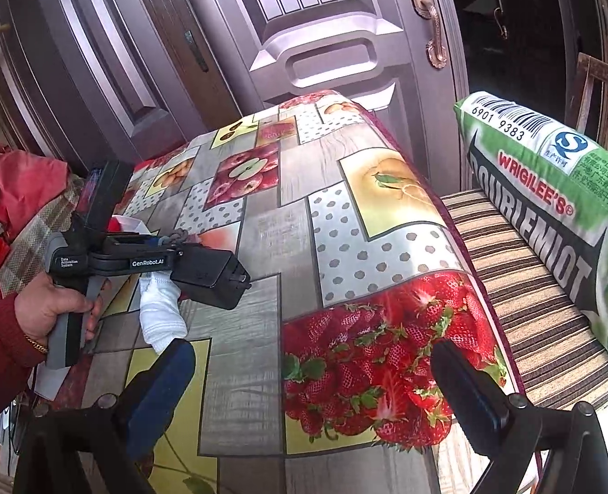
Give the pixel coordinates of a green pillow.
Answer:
[590,205]

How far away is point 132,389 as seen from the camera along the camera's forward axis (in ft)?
0.220

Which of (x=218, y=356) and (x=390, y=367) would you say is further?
(x=218, y=356)

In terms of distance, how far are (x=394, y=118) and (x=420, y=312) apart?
2.989 ft

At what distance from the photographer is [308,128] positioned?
48.5 cm

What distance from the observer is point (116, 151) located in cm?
94.1

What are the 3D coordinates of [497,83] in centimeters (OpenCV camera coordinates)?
(120.2, -105.1, 123.3)

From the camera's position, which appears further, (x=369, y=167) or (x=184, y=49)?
(x=184, y=49)

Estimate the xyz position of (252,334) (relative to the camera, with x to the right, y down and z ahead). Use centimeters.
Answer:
(-4.3, 7.1, 22.0)

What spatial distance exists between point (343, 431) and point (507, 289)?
13.15 inches

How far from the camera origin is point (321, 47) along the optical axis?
2.395 ft

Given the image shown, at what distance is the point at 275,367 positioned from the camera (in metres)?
0.191

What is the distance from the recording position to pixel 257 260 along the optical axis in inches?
11.07

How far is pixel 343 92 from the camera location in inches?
32.94

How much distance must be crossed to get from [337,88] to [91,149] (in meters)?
0.947

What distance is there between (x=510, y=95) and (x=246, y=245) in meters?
1.957

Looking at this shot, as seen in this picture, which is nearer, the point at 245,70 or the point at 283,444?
the point at 283,444

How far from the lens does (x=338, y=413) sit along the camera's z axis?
14.9 centimetres
